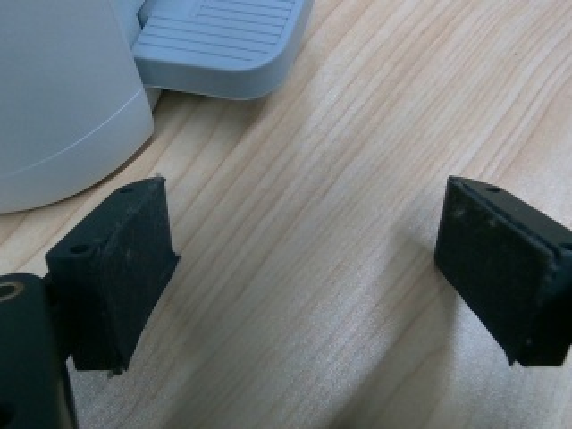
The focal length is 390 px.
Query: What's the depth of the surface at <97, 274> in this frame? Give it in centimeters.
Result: approx. 6.5 centimeters
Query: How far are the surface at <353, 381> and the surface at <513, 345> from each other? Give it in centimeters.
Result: approx. 3.6 centimeters
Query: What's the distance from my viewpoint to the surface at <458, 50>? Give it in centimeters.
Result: approx. 13.9 centimeters
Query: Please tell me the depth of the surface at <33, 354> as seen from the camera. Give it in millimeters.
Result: approx. 52 millimeters
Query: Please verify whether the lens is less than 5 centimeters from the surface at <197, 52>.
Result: no
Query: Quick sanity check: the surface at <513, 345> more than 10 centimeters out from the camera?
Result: no
